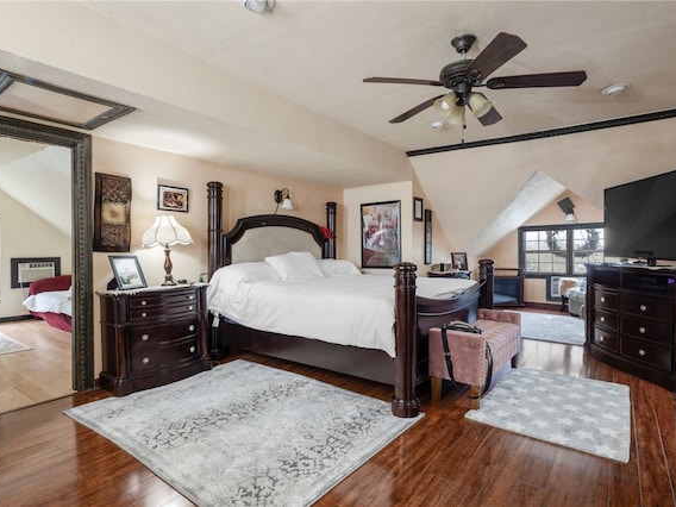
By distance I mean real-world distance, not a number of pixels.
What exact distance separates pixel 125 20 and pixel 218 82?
719 millimetres

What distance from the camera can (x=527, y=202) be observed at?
587 centimetres

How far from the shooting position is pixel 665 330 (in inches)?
125

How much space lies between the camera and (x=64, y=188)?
13.5ft

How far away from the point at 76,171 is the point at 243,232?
1767 millimetres

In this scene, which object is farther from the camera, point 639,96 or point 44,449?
point 639,96

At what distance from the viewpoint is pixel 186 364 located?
345cm

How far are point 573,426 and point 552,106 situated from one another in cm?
291

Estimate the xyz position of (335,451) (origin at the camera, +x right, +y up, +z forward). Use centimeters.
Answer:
(-2, -116, 217)

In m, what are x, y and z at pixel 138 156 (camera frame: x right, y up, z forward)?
(-1.95, 0.95, 3.66)

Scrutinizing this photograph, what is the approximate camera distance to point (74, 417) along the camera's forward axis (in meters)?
2.68

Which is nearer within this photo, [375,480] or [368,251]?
[375,480]

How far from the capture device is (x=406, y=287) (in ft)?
8.58

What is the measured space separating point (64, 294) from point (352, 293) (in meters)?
4.19

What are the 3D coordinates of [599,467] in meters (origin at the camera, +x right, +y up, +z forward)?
(1.44, -1.17, 2.01)

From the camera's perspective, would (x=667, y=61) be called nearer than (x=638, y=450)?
No

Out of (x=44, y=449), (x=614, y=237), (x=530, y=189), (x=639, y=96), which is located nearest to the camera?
(x=44, y=449)

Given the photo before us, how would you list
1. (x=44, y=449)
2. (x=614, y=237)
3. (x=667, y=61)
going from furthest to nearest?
(x=614, y=237) > (x=667, y=61) > (x=44, y=449)

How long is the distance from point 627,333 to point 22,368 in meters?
5.92

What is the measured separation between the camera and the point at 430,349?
284cm

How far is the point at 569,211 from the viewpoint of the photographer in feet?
23.0

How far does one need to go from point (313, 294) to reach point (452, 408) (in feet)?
4.70

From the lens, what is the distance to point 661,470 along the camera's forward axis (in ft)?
6.42
